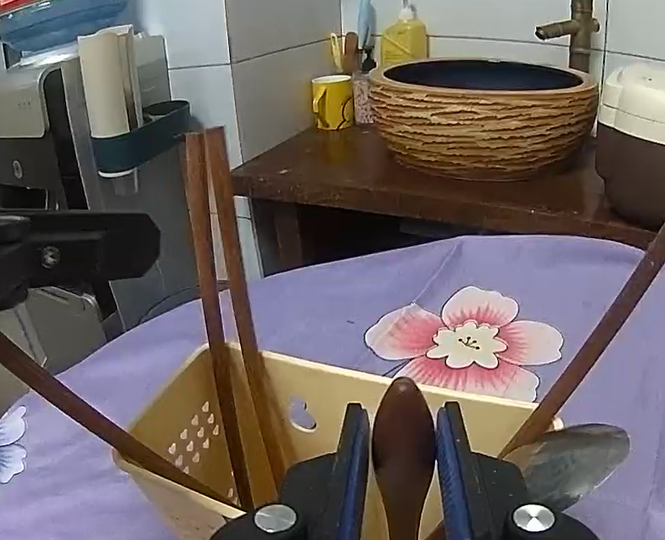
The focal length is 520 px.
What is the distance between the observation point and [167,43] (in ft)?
2.909

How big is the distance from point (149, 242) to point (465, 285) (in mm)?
390

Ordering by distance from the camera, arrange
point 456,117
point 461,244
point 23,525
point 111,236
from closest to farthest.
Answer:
1. point 111,236
2. point 23,525
3. point 461,244
4. point 456,117

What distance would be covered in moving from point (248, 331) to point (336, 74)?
3.432 ft

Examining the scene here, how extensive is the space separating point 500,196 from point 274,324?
15.39 inches

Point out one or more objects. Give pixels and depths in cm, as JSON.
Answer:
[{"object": "metal spoon", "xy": [579, 461], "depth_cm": 12.7}, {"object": "basin", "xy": [480, 113], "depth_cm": 66.2}, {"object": "cream plastic utensil basket", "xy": [198, 452], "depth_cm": 20.5}, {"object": "dark wooden spoon", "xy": [402, 468], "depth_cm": 11.1}]

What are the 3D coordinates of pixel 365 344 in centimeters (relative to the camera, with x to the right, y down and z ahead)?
(2.7, 6.3, 43.6)

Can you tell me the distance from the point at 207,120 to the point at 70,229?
0.875 m

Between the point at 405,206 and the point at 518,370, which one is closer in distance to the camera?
the point at 518,370

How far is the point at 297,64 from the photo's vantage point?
3.335ft

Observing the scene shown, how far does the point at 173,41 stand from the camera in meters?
0.878

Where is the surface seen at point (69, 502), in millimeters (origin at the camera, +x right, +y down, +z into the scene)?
(-196, 163, 316)

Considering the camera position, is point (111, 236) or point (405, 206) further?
point (405, 206)

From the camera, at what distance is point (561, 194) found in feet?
2.249

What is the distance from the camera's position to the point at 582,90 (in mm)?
665

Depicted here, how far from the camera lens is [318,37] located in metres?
1.053

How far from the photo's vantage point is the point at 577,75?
2.575 ft

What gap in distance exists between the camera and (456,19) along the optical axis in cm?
100.2
